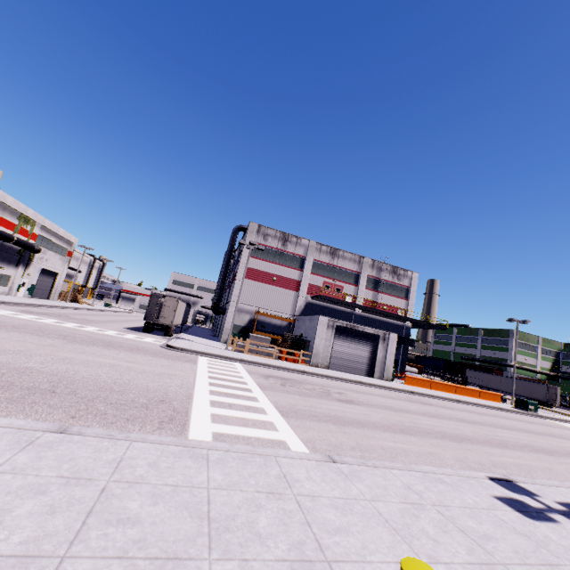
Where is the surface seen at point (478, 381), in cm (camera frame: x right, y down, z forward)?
(3832, 1911, 5638)

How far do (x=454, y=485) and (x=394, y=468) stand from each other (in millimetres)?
1220

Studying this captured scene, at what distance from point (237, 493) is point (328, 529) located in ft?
4.29

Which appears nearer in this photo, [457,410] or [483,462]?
[483,462]

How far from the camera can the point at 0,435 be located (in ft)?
13.9

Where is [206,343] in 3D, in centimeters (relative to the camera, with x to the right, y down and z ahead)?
(-763, 565, 2759)

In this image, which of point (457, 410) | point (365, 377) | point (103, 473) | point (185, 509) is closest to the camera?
point (185, 509)

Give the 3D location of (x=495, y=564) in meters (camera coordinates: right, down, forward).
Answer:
(2.76, 3.66, 3.74)

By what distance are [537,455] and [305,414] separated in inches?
393

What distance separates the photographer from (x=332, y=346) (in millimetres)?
27766

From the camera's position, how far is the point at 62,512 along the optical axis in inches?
120

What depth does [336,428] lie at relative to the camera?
928cm

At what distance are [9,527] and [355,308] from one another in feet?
121

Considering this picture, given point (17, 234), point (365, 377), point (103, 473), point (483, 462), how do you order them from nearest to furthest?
point (103, 473), point (483, 462), point (365, 377), point (17, 234)

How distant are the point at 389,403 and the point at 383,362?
41.7 ft

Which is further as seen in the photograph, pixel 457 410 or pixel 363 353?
pixel 363 353

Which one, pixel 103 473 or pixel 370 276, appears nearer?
pixel 103 473

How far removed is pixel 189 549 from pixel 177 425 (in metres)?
4.20

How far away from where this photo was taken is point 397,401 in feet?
60.5

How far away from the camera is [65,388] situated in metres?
7.59

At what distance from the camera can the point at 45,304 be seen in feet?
111

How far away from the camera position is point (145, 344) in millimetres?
19688

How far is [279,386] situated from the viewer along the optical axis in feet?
48.4
